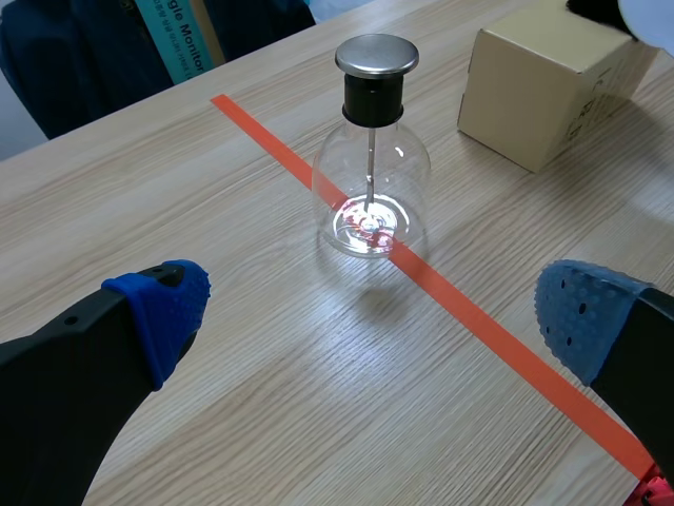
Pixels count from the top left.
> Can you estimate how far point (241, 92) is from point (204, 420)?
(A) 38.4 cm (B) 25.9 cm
A
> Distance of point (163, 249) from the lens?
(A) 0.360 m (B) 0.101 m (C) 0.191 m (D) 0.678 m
A
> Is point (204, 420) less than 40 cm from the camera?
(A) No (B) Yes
B
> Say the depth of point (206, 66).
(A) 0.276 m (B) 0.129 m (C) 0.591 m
C
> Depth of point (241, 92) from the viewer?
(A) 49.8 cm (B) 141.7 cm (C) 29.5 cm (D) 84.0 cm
A
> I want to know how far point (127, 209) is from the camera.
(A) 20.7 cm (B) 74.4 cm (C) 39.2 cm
C
